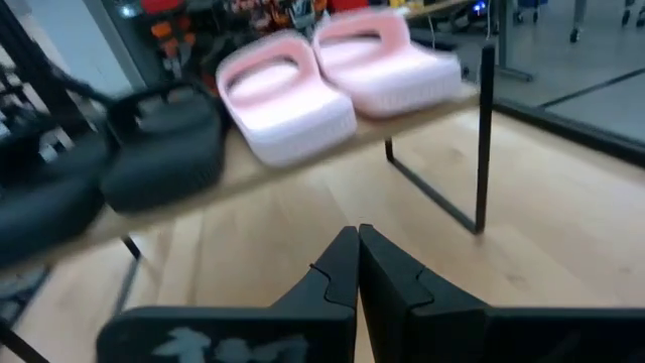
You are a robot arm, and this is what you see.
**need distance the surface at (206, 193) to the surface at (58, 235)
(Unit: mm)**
The 3D distance between the surface at (206, 193) and the surface at (58, 235) comes to 95 mm.

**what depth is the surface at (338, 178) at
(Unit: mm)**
As far as I can tell, the surface at (338, 178) is 461 mm from the camera.

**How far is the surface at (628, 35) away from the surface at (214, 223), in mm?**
The 3D distance between the surface at (628, 35) and the surface at (214, 223) comes to 3946 mm.

